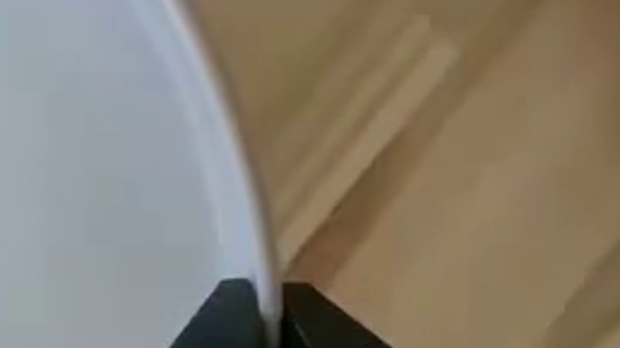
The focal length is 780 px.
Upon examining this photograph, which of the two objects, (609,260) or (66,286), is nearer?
(66,286)

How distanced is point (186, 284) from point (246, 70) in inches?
4.86

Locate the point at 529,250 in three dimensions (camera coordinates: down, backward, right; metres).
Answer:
(0.026, -0.274, 0.073)

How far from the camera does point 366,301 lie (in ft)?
0.833

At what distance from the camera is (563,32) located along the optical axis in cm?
26.0

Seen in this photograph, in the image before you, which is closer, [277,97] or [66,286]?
[66,286]

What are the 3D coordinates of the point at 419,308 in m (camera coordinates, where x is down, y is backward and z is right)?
(0.044, -0.263, 0.035)

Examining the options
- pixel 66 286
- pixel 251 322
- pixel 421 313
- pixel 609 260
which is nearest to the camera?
pixel 251 322

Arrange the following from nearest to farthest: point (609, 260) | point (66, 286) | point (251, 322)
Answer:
1. point (251, 322)
2. point (66, 286)
3. point (609, 260)

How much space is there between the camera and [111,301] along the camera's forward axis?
0.360ft

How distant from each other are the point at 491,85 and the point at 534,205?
1.80 inches

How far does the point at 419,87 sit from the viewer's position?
244mm

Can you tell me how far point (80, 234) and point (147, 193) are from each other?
13 mm

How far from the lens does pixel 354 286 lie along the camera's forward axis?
25.1 cm

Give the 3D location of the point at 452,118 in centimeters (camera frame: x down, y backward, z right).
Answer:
(-1.7, -25.1, 4.3)

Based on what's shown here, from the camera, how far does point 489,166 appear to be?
26.0cm

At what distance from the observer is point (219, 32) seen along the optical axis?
215 mm

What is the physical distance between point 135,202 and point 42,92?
0.066 feet

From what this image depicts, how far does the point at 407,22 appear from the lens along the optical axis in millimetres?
237

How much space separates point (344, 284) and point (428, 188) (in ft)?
0.133

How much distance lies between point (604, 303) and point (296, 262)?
0.399 feet

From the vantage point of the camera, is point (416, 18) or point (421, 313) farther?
point (421, 313)

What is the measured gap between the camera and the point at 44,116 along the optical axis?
10.5 centimetres
